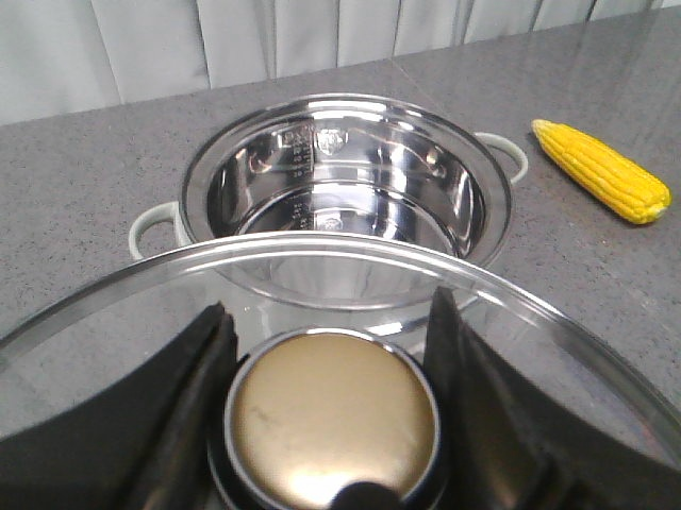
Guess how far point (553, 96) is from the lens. Roughly 28.9 inches from the viewpoint.
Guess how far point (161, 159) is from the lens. Roughly 23.9 inches from the viewpoint.
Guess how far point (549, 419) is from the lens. Roughly 3.1 inches from the viewpoint.
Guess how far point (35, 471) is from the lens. Roughly 2.4 inches from the viewpoint.
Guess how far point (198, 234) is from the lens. Roughly 13.1 inches from the viewpoint.
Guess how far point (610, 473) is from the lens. Roughly 2.5 inches from the viewpoint.
